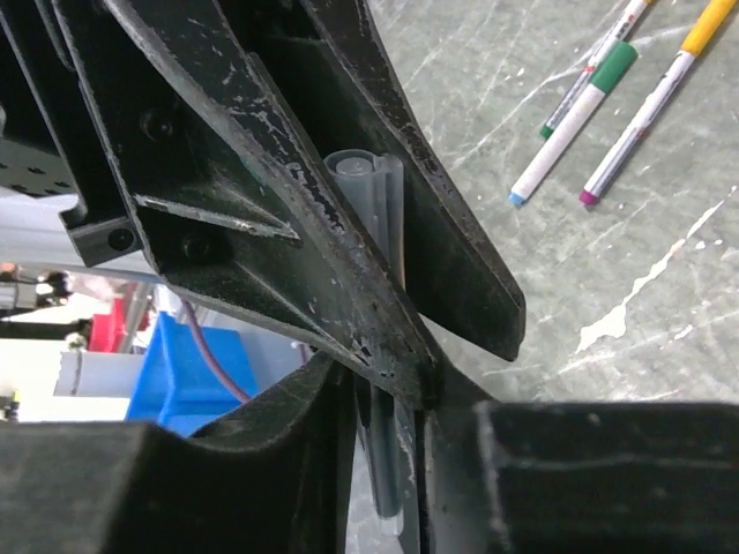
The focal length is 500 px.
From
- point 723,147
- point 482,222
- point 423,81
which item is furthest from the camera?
point 423,81

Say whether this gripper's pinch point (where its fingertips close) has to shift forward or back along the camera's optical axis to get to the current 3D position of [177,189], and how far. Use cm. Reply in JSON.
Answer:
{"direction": "back", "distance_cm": 3.2}

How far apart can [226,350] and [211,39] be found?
65.7 centimetres

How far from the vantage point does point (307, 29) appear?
0.333 ft

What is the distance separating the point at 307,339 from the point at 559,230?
0.883 feet

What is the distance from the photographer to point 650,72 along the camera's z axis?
293 mm

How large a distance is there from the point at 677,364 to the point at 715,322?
0.095 feet

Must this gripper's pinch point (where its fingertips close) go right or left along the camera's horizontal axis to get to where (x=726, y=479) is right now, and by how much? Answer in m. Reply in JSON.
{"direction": "right", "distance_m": 0.018}

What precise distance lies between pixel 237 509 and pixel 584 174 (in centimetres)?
33.4

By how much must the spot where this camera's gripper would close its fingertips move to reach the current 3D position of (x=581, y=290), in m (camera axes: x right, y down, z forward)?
(0.129, -0.010, 0.160)

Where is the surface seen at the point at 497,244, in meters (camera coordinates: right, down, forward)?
(0.097, -0.025, 0.375)

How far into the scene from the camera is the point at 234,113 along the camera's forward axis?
8.6 centimetres

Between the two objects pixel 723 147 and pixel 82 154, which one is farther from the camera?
pixel 723 147

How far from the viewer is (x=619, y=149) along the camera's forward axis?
293mm

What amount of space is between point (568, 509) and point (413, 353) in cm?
5.6

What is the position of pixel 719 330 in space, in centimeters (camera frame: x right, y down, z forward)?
(17.8, 2.7, 24.0)

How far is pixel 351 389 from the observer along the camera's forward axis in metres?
0.096

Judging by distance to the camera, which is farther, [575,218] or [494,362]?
[494,362]

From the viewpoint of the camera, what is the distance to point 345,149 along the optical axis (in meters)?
0.106

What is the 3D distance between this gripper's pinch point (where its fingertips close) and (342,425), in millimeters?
72

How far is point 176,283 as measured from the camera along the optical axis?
0.124 metres

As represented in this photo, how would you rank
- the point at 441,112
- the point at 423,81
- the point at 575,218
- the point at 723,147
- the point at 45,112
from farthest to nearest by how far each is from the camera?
1. the point at 423,81
2. the point at 441,112
3. the point at 575,218
4. the point at 723,147
5. the point at 45,112

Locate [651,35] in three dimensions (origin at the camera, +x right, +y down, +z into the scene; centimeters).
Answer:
(17.6, -15.1, 29.7)

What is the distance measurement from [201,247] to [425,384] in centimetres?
6.9

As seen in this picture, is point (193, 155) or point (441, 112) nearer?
point (193, 155)

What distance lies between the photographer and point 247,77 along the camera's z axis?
89 mm

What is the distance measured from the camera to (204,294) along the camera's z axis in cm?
11.9
